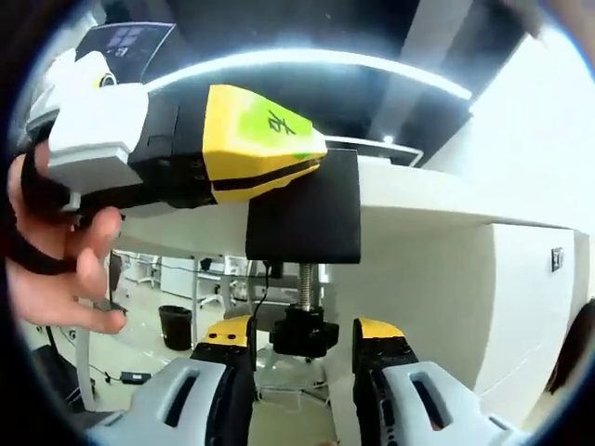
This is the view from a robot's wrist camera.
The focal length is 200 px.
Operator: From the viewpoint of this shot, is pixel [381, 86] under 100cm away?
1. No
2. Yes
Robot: 1
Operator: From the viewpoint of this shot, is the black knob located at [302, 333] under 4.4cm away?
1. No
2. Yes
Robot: 1
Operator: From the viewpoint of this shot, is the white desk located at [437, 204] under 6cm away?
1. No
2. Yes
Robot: 1
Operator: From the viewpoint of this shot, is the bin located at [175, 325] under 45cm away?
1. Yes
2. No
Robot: 2
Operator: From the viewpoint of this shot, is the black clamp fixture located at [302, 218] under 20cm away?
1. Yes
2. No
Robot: 1
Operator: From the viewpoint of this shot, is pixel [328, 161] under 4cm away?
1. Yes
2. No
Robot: 2
